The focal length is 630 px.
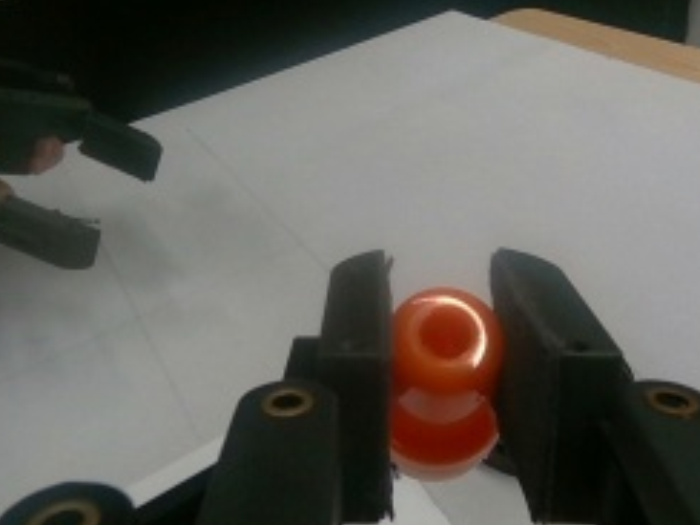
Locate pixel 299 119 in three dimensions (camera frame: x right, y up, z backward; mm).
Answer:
(-36, 107, -469)

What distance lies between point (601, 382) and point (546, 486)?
15mm

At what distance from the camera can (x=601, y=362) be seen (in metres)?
0.072

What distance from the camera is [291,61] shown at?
0.603m

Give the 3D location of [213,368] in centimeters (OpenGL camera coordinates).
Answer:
(-6.0, -4.7, -28.1)

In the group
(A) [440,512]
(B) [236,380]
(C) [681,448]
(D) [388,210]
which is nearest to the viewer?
(C) [681,448]

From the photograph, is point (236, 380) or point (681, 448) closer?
point (681, 448)

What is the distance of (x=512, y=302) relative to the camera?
0.293 feet

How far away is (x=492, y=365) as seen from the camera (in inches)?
3.60

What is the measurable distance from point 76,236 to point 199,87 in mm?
371

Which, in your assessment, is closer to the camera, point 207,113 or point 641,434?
point 641,434

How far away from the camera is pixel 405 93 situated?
476mm

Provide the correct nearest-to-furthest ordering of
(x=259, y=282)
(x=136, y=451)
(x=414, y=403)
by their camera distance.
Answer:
1. (x=414, y=403)
2. (x=136, y=451)
3. (x=259, y=282)

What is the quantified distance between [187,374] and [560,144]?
0.257 meters

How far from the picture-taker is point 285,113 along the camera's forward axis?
48.2 cm

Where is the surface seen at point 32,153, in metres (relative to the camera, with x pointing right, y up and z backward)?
(-0.161, 0.055, -0.327)

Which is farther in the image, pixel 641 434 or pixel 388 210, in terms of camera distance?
pixel 388 210

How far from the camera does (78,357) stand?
0.302 metres

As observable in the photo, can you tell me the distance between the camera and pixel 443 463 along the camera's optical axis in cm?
9.5

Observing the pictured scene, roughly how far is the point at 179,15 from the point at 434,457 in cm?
56.6

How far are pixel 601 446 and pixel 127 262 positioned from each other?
0.325 meters

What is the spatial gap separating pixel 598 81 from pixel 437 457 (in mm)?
416

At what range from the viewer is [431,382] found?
0.091 meters
